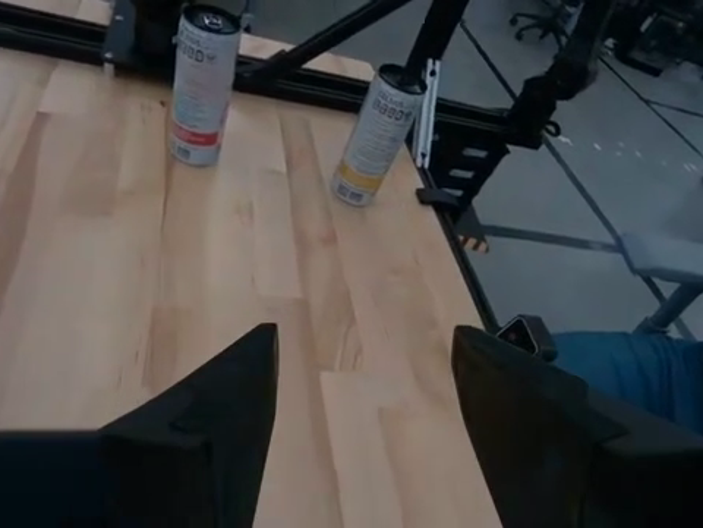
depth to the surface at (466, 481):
395 mm
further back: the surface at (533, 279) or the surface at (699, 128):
the surface at (699, 128)
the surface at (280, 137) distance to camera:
625 mm
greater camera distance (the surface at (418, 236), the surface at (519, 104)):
the surface at (519, 104)
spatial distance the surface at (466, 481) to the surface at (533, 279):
1751 mm
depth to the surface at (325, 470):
360 mm
